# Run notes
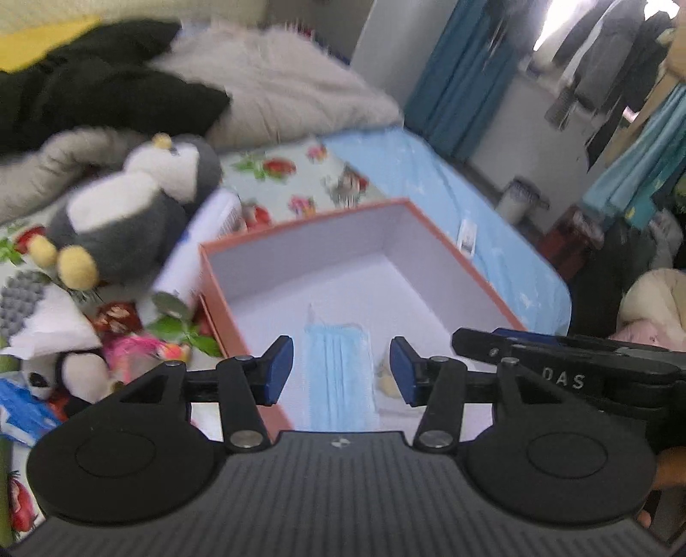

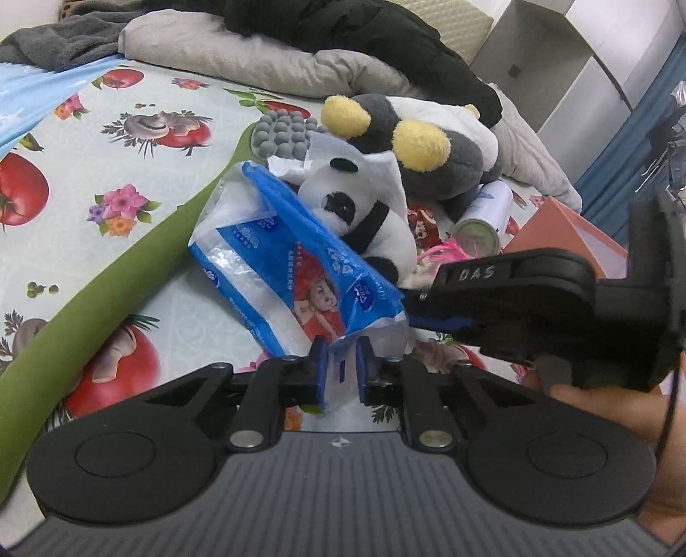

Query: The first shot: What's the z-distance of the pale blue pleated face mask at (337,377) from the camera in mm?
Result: About 367mm
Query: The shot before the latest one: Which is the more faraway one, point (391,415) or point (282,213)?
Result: Point (282,213)
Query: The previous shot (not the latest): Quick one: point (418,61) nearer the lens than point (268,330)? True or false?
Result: False
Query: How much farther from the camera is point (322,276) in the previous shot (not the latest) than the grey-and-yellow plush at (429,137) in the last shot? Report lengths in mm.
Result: 190mm
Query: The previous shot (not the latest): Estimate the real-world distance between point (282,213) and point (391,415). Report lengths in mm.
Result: About 361mm
